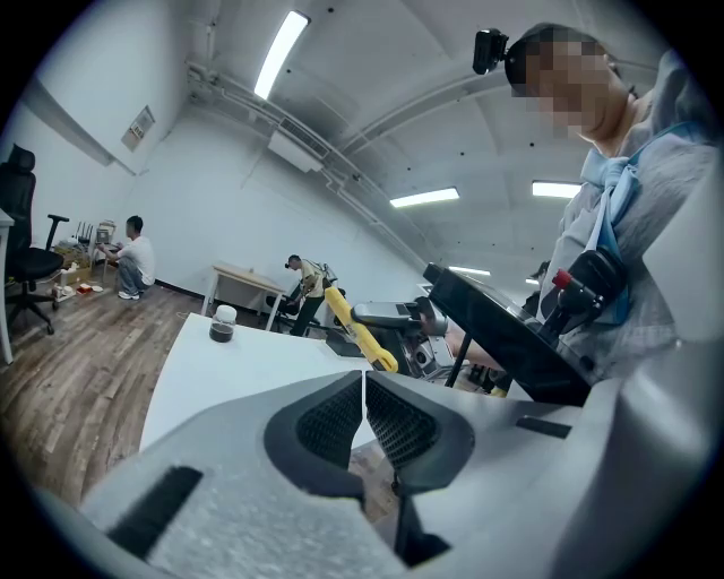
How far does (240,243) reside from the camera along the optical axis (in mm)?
2535

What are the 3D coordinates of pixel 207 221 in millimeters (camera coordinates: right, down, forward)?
(-2472, -1109, 2111)

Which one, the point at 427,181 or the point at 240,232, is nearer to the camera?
the point at 240,232

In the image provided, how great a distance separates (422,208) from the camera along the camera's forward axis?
3844 millimetres

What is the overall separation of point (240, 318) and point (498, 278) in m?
6.791

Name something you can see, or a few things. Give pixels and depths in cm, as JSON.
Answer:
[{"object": "knife", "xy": [358, 328], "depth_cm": 21.4}]

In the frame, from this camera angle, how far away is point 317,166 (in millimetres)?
2474

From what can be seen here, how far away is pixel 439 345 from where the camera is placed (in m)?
0.218

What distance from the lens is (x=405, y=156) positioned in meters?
2.495

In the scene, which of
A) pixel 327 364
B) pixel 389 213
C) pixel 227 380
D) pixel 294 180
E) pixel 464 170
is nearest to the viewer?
pixel 227 380

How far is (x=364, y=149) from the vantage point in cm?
260.8

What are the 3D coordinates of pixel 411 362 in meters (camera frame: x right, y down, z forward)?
(0.071, 0.103, 0.225)

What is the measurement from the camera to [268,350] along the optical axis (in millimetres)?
534

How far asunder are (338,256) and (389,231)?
1303mm

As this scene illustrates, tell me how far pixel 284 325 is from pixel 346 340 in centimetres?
267.1

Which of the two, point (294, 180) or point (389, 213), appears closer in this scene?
point (294, 180)

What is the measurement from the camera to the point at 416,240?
5.050 metres

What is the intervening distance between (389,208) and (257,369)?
4465mm
